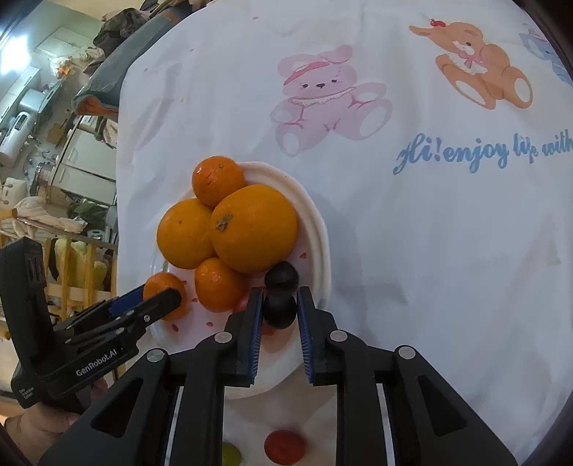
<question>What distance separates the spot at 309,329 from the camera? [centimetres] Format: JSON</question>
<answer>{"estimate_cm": 8.3}</answer>
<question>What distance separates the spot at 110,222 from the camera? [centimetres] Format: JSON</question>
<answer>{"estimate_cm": 144.6}</answer>
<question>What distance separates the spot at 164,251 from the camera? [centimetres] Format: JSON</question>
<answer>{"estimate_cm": 17.2}</answer>
